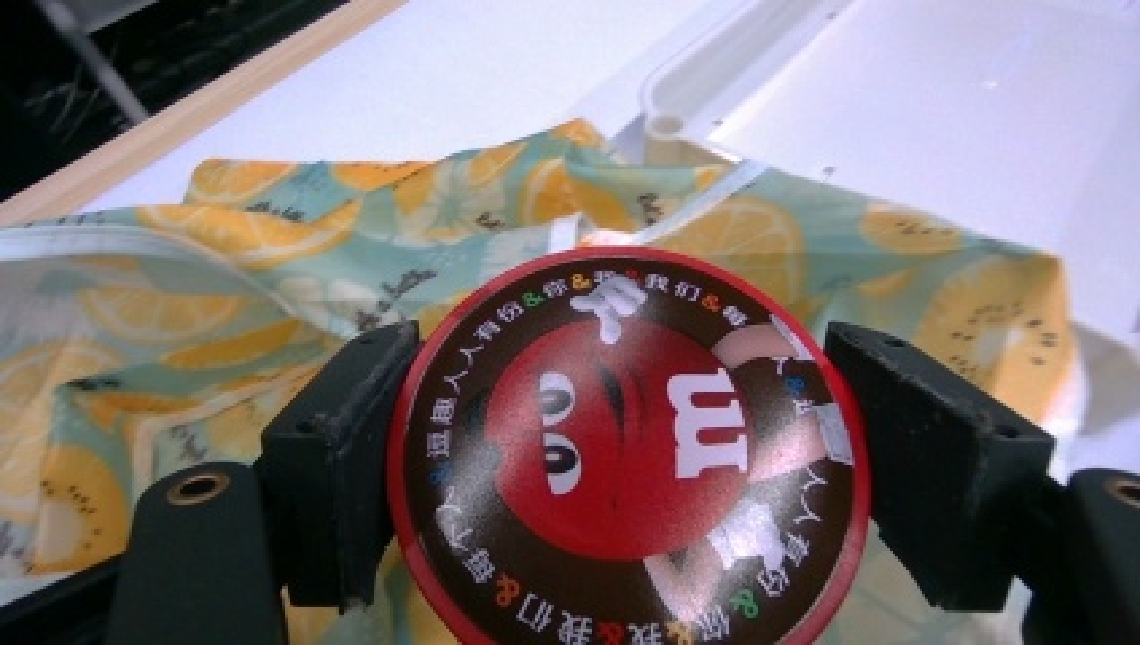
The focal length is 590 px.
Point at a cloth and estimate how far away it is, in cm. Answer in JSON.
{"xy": [184, 305], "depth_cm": 17.2}
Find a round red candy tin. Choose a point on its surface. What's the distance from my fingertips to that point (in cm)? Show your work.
Where the fingertips would meet: pixel (619, 361), depth ≈ 11.4 cm
Round red candy tin: pixel (630, 487), depth ≈ 7.4 cm
Ahead = object depth - fingertip depth = 7.4 - 11.4 = -4.0 cm
Right of the fingertips ≈ -0.2 cm
Down from the fingertips ≈ 1.3 cm
Straight-line distance = √(ahead² + right² + down²) = √((-4.0)² + (-0.2)² + 1.3²) = 4.2 cm
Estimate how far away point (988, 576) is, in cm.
7.1
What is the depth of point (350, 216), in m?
0.205
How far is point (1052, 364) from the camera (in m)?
0.119
